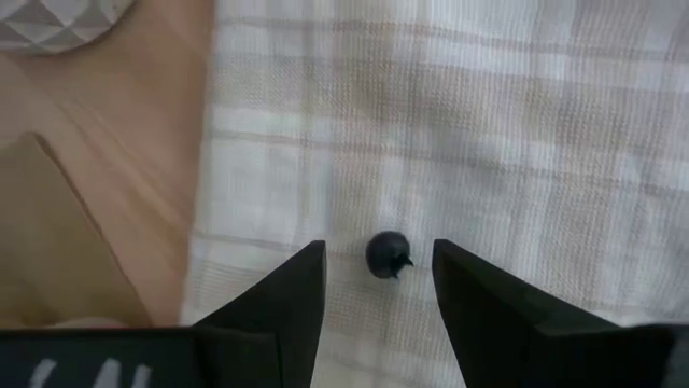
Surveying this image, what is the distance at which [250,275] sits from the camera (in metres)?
0.130

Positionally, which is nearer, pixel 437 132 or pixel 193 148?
pixel 437 132

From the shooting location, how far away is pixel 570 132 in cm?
11.0

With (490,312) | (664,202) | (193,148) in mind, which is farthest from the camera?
(193,148)

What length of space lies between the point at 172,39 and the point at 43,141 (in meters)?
0.083

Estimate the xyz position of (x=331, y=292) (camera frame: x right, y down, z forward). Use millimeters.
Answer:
(-7, 35, 127)

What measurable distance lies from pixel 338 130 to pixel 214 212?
0.182 feet

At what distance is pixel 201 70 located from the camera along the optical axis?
0.149 meters

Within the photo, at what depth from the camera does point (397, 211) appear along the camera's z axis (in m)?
0.121

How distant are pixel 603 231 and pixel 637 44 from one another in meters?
0.058

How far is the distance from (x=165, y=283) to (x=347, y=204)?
101 millimetres

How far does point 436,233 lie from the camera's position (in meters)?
0.120

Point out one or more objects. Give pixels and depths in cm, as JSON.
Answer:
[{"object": "small dark round berry", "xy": [389, 255], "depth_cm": 11.3}, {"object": "white checked cloth", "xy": [486, 119], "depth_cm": 11.3}]

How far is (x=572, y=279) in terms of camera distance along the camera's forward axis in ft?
0.375

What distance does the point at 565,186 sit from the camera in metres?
0.112

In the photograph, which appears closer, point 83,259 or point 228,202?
point 228,202

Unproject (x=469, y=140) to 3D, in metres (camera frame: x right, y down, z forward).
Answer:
(0.039, -0.018, 0.115)

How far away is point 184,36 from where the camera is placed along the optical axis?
0.489 feet
